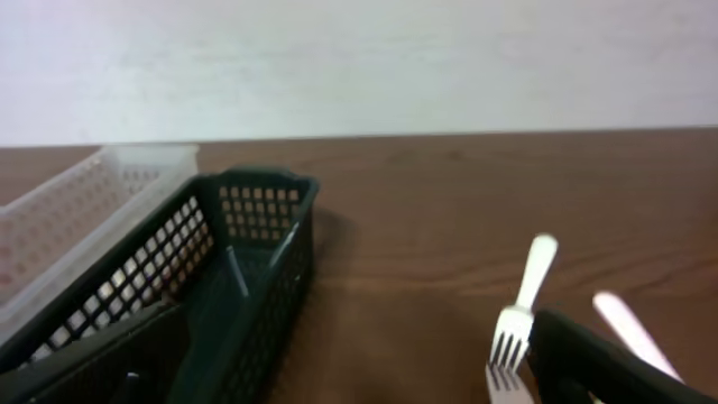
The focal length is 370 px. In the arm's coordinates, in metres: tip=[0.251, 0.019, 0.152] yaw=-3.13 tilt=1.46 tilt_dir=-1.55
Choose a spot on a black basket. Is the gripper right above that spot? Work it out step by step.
Black basket: at (218, 256)
Where the gripper would land: below the picture
Offset right in the picture ≈ -0.161 m
Offset up in the picture ≈ 0.229 m
Picture right, in the arm's axes = (cos(yaw), sin(yaw)) = (cos(-3.13), sin(-3.13)) = (-1.000, -0.012)
Picture up, in the arm's axes = (-sin(yaw), cos(yaw)) = (0.012, -1.000)
Move = offset right × picture right + offset up × picture up = -0.161 × (-1.000, -0.012) + 0.229 × (0.012, -1.000) = (0.164, -0.227) m
New position = tip + move = (0.251, 0.019) + (0.164, -0.227) = (0.415, -0.208) m
Length of the move = √(0.164² + (-0.227)²) = 0.280 m
Lined up (within 0.02 m)? 0.280 ≥ 0.02, so no
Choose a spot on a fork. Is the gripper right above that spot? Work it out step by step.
Fork: at (509, 346)
Where the gripper would land: below the picture
Offset right in the picture ≈ 0.097 m
Offset up in the picture ≈ 0.114 m
Picture right, in the arm's axes = (cos(yaw), sin(yaw)) = (cos(-3.13), sin(-3.13)) = (-1.000, -0.012)
Picture up, in the arm's axes = (-sin(yaw), cos(yaw)) = (0.012, -1.000)
Move = offset right × picture right + offset up × picture up = 0.097 × (-1.000, -0.012) + 0.114 × (0.012, -1.000) = (-0.096, -0.115) m
New position = tip + move = (0.251, 0.019) + (-0.096, -0.115) = (0.155, -0.096) m
Length of the move = √((-0.096)² + (-0.115)²) = 0.150 m
Lined up (within 0.02 m)? 0.150 ≥ 0.02, so no
